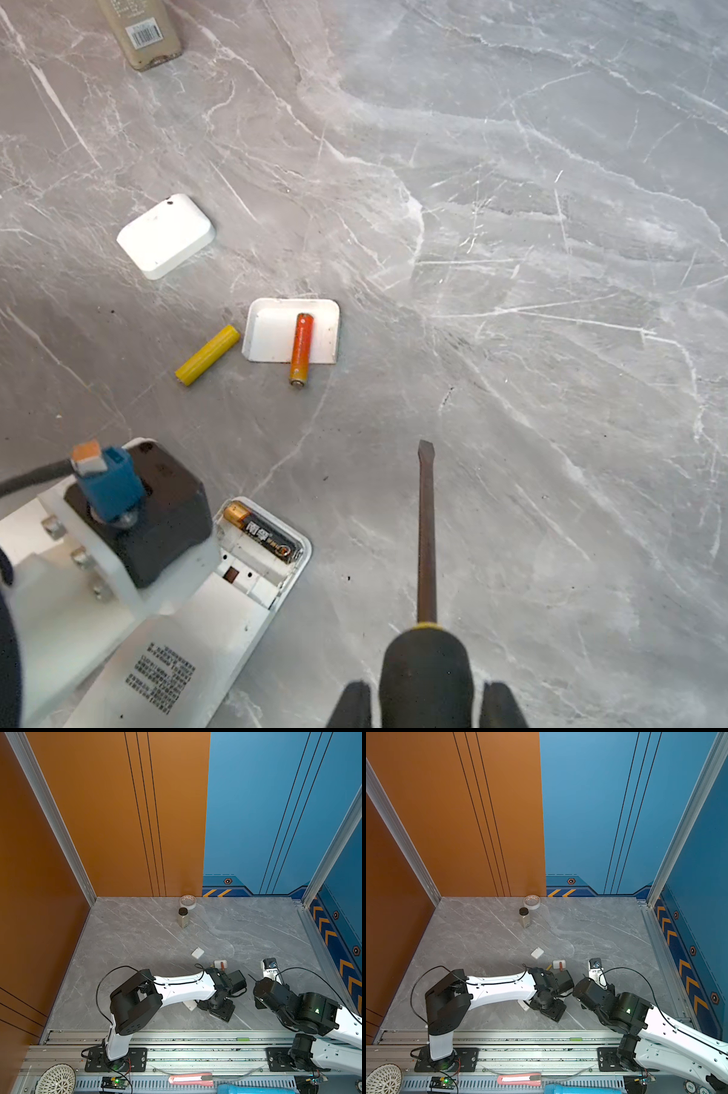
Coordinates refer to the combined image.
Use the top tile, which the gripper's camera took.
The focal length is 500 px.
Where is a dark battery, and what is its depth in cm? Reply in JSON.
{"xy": [262, 535], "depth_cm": 26.0}
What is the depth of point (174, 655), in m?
0.239
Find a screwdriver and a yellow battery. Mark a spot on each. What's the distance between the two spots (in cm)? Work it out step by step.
Screwdriver: at (426, 531), depth: about 14.7 cm
Yellow battery: at (208, 356), depth: about 29.8 cm
Offset across the image: about 14.6 cm
Depth offset = 29.8 - 14.7 = 15.1 cm
Total distance = sqrt(offset across the image^2 + depth offset^2) = sqrt(14.6^2 + 15.1^2) = 21.0 cm
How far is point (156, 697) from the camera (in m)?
0.232
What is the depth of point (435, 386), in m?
0.299
